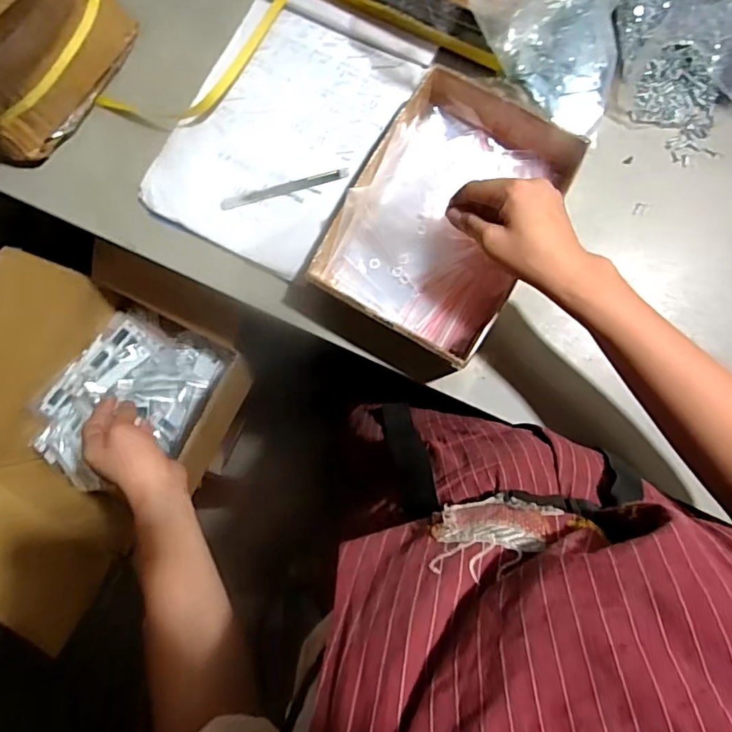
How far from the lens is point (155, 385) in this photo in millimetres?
759

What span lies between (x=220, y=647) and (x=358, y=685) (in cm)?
23.8

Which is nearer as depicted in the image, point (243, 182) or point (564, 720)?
point (564, 720)

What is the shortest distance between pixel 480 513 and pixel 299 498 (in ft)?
3.183

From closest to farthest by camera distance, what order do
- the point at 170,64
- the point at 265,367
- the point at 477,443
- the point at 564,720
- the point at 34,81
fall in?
the point at 564,720
the point at 477,443
the point at 34,81
the point at 170,64
the point at 265,367

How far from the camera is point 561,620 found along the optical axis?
0.237 metres

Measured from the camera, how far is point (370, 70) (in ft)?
1.808

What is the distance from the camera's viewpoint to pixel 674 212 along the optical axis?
52.3cm

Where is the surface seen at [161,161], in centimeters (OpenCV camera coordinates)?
(-22.4, -22.8, 57.3)

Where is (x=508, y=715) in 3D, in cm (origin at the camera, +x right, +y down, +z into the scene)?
(5.6, 13.3, 21.6)

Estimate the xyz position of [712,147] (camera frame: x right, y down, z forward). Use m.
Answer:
(0.371, -0.233, 0.520)

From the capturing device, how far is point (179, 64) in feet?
2.002

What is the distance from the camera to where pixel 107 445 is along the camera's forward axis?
0.522 meters

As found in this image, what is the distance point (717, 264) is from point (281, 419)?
0.951m

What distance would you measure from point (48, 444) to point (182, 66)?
57.2 centimetres

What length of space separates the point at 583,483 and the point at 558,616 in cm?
18.4

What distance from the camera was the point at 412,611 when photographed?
279 millimetres

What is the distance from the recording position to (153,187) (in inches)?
22.56

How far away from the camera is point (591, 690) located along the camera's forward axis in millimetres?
214

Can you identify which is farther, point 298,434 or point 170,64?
point 298,434

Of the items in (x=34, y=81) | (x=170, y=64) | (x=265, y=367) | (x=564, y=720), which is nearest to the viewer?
(x=564, y=720)

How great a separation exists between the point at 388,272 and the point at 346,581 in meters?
0.310

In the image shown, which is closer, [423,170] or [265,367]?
[423,170]
